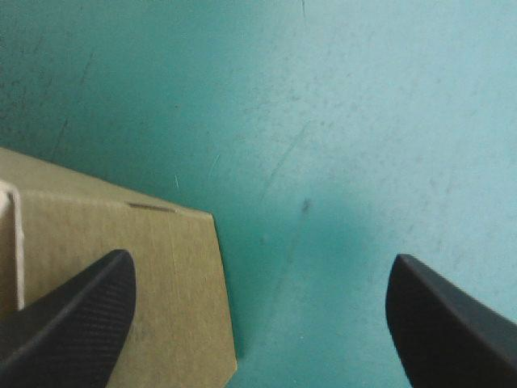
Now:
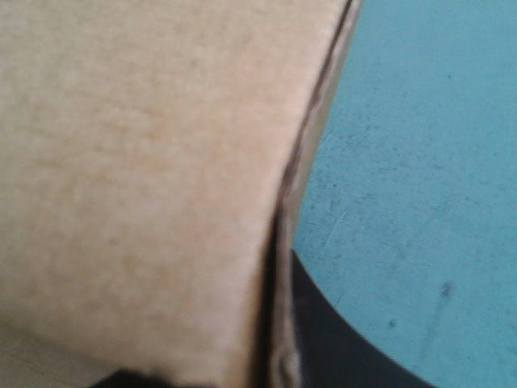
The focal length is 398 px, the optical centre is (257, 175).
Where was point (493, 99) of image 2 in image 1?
[344, 16]
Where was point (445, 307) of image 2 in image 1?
[305, 221]
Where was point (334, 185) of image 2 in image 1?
[207, 133]
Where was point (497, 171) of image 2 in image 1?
[348, 91]
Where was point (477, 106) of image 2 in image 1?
[329, 28]
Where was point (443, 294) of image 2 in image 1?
[304, 210]
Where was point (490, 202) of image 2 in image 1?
[342, 122]
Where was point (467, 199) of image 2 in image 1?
[321, 123]
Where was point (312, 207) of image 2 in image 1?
[191, 156]
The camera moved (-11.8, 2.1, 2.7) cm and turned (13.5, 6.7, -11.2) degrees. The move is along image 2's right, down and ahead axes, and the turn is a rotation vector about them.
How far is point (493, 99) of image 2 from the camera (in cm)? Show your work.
Same point in image 1: (344, 16)
Lens distortion: small
Corrected for the turn = (344, 16) rotated by (-13.5, -6.7, 11.2) degrees = (311, 132)
Shift in x = 311 - 493 = -182 px
Pixels from centre = 311 - 257 = 54 px
Depth = (focal length · move right - pixels from centre · move ahead) / shift = (398 · (-11.8) - 54 · 2.7) / (-182) = (-4696.4 - 145.8) / (-182) = -4842.2 / (-182) = 26.6 cm
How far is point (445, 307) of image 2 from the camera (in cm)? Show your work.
Same point in image 1: (305, 221)
Lens distortion: small
Corrected for the turn = (305, 221) rotated by (-13.5, -6.7, 11.2) degrees = (240, 324)
Shift in x = 240 - 445 = -205 px
Pixels from centre = 240 - 257 = -17 px
Depth = (focal length · move right - pixels from centre · move ahead) / shift = (398 · (-11.8) - (-17) · 2.7) / (-205) = (-4696.4 - (-45.9)) / (-205) = -4650.5 / (-205) = 22.7 cm
